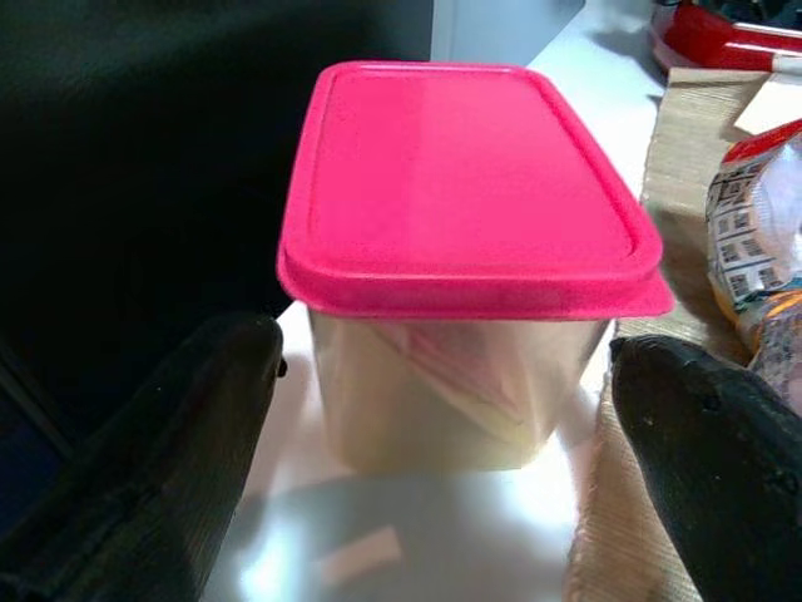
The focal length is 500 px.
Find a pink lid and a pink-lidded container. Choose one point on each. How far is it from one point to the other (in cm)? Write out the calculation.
Pink lid: pixel (455, 193), depth: about 9.8 cm
Pink-lidded container: pixel (466, 241), depth: about 8.6 cm
Gap in the image plane: about 1.1 cm
Depth gap = 9.8 - 8.6 = 1.2 cm
Distance = sqrt(gap in the image plane^2 + depth gap^2) = sqrt(1.1^2 + 1.2^2) = 1.6 cm
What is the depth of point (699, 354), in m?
0.083
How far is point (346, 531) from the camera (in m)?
0.106
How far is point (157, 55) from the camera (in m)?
0.225
